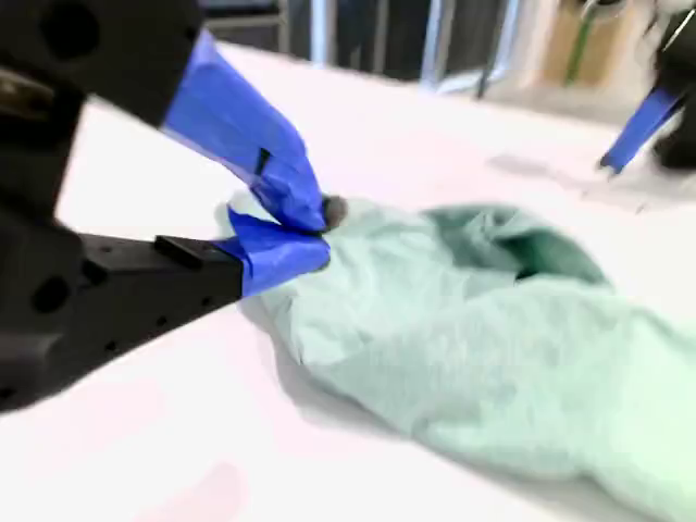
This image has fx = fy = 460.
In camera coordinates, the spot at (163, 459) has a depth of one hundred forty millimetres.
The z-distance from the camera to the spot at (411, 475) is one hundred forty-one millimetres.
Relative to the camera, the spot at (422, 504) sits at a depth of one hundred thirty-three millimetres.
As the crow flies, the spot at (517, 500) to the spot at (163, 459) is one hundred three millimetres.
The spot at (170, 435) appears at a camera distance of one hundred forty-eight millimetres.
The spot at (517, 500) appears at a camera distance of one hundred thirty-six millimetres.
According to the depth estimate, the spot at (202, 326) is one hundred ninety-six millimetres from the camera.
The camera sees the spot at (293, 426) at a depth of one hundred fifty-four millimetres.
